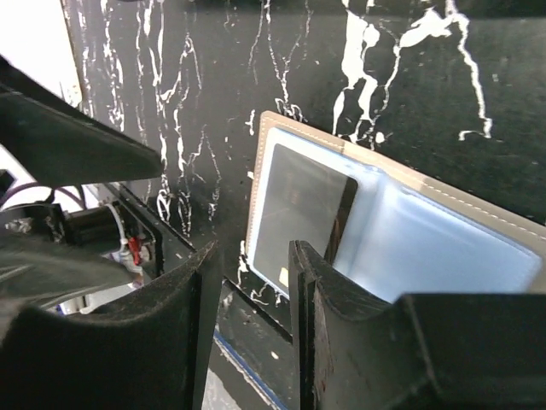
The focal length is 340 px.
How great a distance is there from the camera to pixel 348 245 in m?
0.17

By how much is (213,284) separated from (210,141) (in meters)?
0.16

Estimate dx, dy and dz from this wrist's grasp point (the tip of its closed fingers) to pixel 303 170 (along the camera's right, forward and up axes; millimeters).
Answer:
(24, 34, 37)

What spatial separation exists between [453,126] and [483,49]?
27mm

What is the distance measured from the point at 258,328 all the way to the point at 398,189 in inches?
6.81

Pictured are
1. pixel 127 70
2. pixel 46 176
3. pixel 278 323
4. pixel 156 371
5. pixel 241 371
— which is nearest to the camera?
pixel 156 371

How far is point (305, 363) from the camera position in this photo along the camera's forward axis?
0.09m

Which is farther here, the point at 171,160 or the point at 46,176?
the point at 171,160

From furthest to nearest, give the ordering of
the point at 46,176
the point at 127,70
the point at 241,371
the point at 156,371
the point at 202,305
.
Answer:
1. the point at 127,70
2. the point at 241,371
3. the point at 46,176
4. the point at 202,305
5. the point at 156,371

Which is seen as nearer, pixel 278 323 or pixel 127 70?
pixel 278 323

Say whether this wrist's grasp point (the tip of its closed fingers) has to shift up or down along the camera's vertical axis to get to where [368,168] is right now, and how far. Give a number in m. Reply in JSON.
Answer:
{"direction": "up", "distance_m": 0.035}

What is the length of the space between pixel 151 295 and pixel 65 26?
0.53 metres

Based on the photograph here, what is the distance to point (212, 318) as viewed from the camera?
0.383 ft

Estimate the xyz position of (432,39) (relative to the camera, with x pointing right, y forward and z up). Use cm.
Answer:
(6.0, 12.5, 6.3)

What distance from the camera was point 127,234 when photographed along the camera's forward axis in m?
0.42

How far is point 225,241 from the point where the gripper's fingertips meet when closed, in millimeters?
122

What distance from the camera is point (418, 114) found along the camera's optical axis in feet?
0.44

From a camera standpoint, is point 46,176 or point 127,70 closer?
point 46,176

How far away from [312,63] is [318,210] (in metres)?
0.07

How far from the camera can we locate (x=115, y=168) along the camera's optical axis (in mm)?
176

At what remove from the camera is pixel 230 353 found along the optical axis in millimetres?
304

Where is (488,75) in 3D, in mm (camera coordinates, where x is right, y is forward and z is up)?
(74, 115, 46)

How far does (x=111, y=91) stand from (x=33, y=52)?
0.27 meters

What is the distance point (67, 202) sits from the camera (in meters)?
0.47

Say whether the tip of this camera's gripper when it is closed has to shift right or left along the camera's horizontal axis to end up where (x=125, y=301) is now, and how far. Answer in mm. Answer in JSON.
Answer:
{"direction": "left", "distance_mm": 27}

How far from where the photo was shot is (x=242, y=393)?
0.30m

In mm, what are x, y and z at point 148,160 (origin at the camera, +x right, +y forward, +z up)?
(-64, 173, 25)
